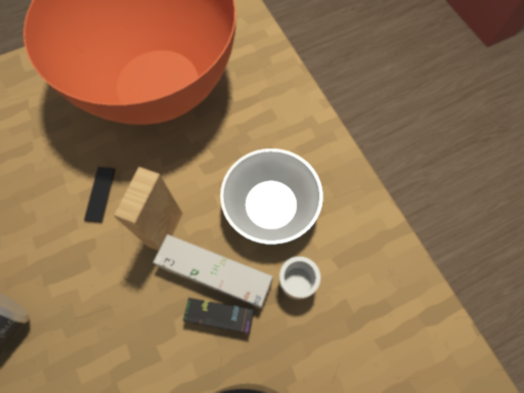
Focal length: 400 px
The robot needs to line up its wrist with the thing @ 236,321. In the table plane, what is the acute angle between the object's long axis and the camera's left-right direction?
about 10 degrees
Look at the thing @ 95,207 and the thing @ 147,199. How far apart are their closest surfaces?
about 2.2 in
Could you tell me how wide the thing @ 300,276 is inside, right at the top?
about 1.2 in
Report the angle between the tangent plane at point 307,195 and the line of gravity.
about 44 degrees
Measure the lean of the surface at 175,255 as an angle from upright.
about 90 degrees
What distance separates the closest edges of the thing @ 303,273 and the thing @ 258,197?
about 0.7 in
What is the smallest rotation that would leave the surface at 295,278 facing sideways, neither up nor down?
about 90 degrees
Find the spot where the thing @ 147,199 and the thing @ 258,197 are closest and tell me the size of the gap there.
about 1.8 in
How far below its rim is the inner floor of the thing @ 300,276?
about 1.0 in
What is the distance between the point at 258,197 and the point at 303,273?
about 3.7 in
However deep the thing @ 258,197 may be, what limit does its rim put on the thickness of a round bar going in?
about 3.8 in
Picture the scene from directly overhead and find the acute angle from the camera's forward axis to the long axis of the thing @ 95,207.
about 6 degrees
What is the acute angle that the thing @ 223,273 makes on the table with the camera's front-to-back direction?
about 67 degrees
